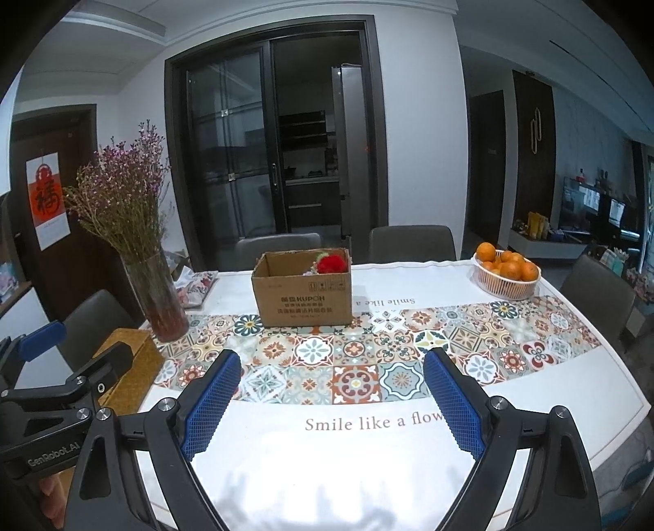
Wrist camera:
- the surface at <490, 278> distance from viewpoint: 67.0 centimetres
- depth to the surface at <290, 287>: 57.2 centimetres
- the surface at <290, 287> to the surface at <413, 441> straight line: 41.1 centimetres
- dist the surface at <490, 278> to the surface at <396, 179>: 108.8 centimetres
